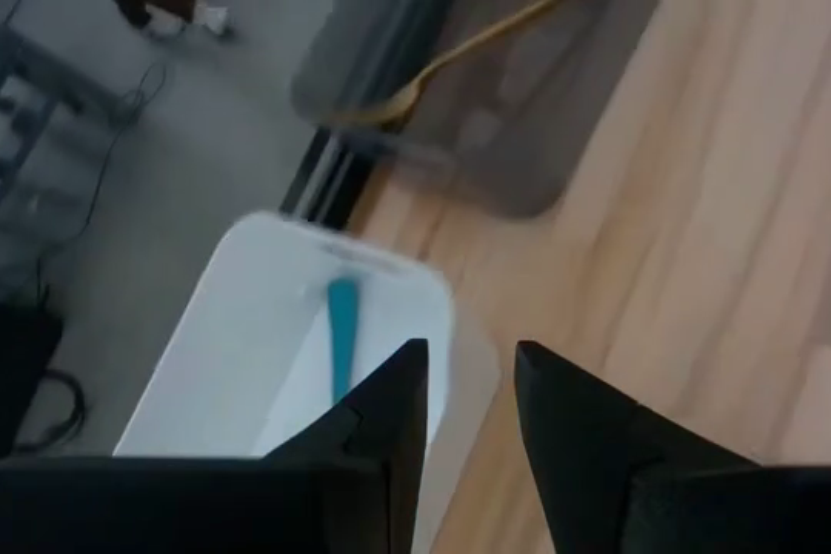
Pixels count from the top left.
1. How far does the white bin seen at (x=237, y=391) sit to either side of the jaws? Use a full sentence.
Centering the tool tip on the white bin seen at (x=237, y=391) calls for a sideways translation of 0.118 m left.
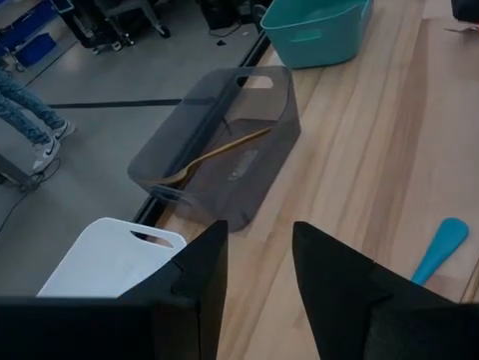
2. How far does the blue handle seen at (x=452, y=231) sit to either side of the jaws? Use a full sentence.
Centering the tool tip on the blue handle seen at (x=452, y=231) calls for a sideways translation of 0.168 m right.
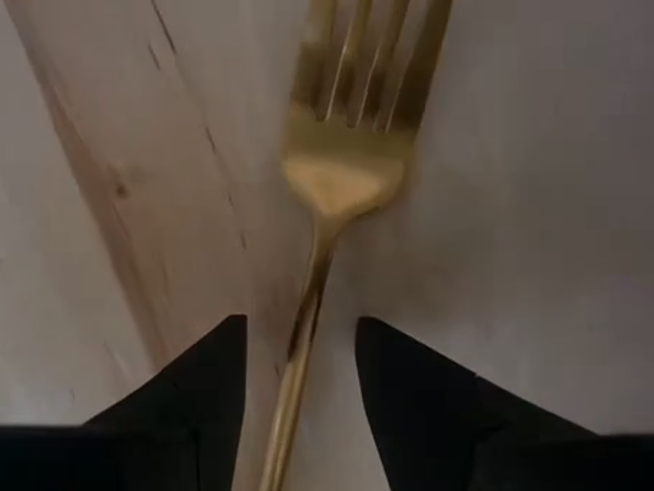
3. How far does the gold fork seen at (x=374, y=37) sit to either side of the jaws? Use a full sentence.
Centering the tool tip on the gold fork seen at (x=374, y=37) calls for a sideways translation of 0.011 m right.
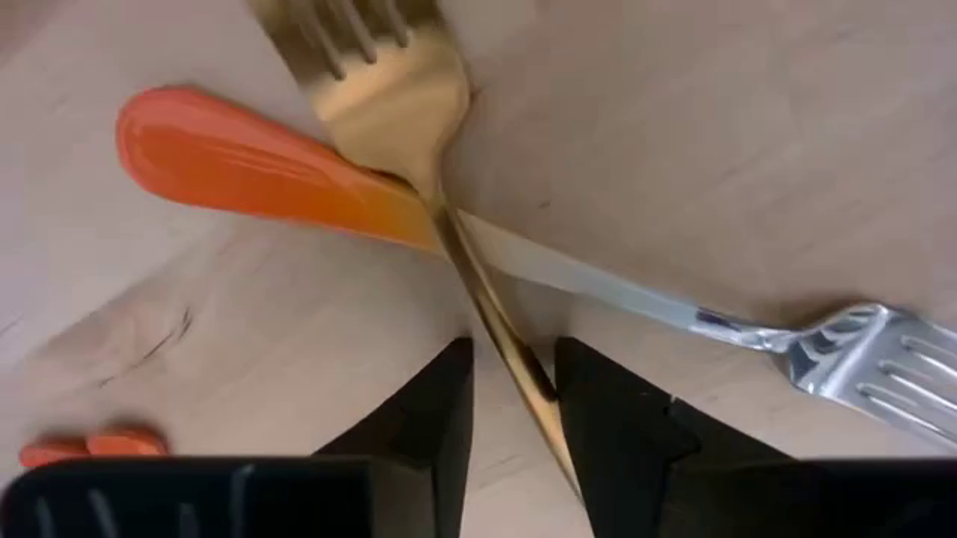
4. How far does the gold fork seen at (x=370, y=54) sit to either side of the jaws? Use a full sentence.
Centering the tool tip on the gold fork seen at (x=370, y=54) calls for a sideways translation of 0.027 m left.
